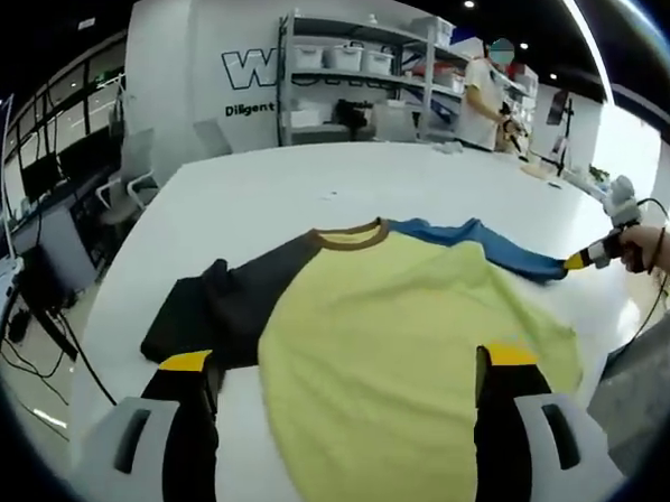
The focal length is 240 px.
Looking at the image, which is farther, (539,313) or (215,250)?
(215,250)

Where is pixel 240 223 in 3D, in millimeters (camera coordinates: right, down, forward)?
(-172, -49, 405)

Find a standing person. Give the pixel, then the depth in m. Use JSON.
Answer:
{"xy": [484, 94], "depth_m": 1.077}

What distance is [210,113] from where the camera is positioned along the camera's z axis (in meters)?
1.92

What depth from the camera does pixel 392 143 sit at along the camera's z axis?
3.593 ft

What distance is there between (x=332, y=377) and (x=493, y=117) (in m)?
1.70

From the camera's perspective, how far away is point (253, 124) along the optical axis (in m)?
2.19

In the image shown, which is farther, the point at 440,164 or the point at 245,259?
the point at 440,164

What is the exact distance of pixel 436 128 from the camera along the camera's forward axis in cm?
298.0

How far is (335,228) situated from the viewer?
1.294 ft

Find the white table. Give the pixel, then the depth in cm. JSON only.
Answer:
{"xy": [271, 189], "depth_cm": 53.5}

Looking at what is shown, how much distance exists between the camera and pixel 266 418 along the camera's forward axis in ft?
0.51

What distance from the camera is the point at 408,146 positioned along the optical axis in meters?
1.07

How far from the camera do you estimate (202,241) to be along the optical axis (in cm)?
35.9

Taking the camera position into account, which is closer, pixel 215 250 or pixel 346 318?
pixel 346 318

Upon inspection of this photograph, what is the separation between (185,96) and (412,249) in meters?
2.50

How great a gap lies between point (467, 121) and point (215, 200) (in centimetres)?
161.5

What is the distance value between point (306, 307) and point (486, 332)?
206 mm

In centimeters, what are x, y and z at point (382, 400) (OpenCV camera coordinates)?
(3.9, 12.6, 16.8)
